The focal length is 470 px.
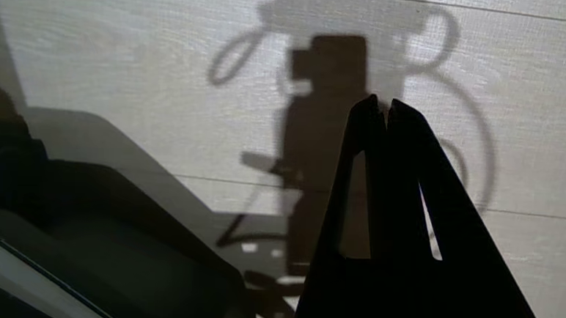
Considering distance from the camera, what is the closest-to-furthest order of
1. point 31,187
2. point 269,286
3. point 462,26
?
point 462,26 < point 31,187 < point 269,286

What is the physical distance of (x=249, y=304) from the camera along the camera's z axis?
55.3 centimetres

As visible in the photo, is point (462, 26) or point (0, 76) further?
point (0, 76)

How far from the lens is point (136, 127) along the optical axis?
1.542 ft

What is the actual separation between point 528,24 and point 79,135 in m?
0.428

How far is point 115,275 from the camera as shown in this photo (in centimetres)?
41.3

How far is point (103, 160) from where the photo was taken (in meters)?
0.492

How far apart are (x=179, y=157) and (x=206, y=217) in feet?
0.233

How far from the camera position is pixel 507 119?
41.7cm

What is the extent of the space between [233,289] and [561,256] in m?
0.358

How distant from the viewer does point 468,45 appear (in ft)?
1.287

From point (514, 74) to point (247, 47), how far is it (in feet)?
0.789

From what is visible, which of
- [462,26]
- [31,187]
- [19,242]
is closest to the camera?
[19,242]

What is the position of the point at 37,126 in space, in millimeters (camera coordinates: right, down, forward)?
(-232, -32, 484)

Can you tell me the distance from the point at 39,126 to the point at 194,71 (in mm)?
166

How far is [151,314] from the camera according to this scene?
35.4cm

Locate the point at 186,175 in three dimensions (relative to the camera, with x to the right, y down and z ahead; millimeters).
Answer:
(-93, 15, 487)

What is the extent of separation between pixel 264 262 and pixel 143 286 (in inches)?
5.73

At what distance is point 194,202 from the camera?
1.643 feet

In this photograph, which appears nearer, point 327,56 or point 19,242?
point 19,242

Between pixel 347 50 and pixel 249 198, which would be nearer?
pixel 347 50

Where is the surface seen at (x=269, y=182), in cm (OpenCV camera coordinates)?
(-1.2, 2.2, 47.9)

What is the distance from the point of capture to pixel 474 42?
0.390 m
